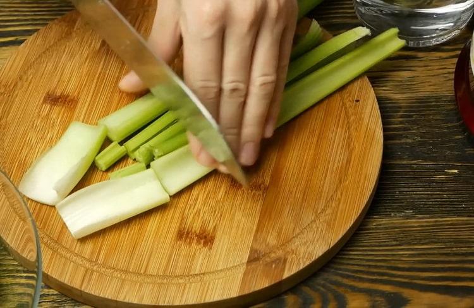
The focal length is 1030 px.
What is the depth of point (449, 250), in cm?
63.4
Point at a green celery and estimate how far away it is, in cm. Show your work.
Pixel: (291, 104)
Opposite edges: (160, 180), (397, 38)
Size in the image = sqrt((397 - 160)**2 + (180 - 38)**2) = 276 px
Physical size ~ 18.3 cm
Distance = focal length * physical size / size in the image = 1030 * 18.3 / 276 = 68.3 cm
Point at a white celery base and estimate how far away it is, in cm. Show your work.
Pixel: (110, 203)
Opposite edges: (62, 219), (161, 185)
Size in the image = sqrt((161 - 62)**2 + (219 - 185)**2) = 105 px
Physical size ~ 6.4 cm
Distance = focal length * physical size / size in the image = 1030 * 6.4 / 105 = 62.8 cm
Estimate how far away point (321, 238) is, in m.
0.62
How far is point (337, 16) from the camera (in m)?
0.75
